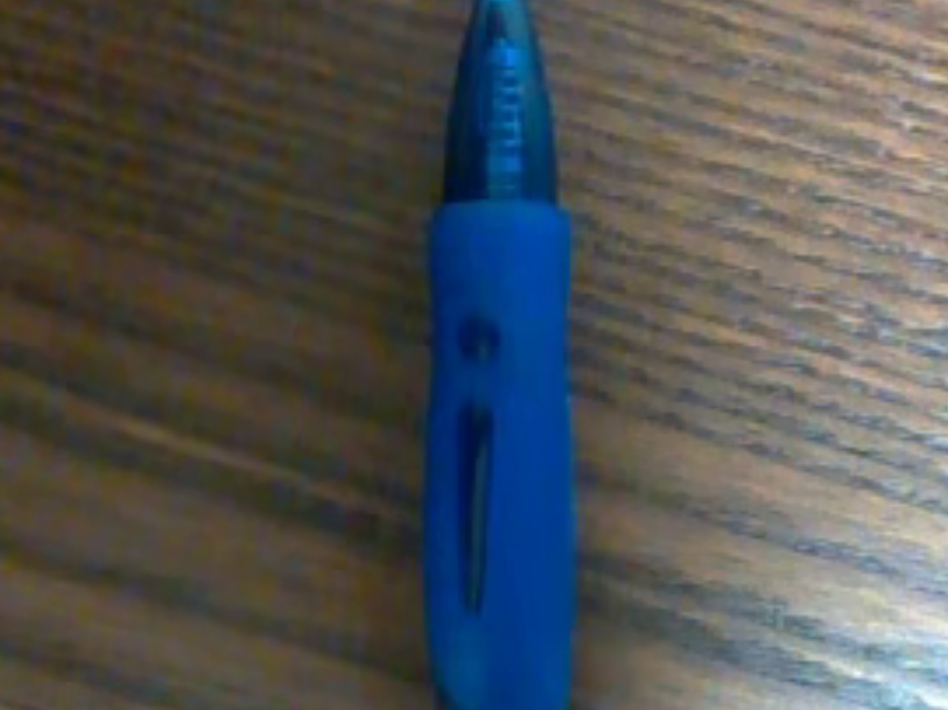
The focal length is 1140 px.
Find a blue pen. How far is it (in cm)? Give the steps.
Location: (501, 456)
Edges: (425, 512), (571, 512)
Size in the image = 571 - 425 = 146 px
Real size: about 1.2 cm
Depth = focal length * real size / size in the image = 1140 * 1.2 / 146 = 9.4 cm
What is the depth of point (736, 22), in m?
0.094
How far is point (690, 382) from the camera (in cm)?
9.6
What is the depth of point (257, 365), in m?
0.096
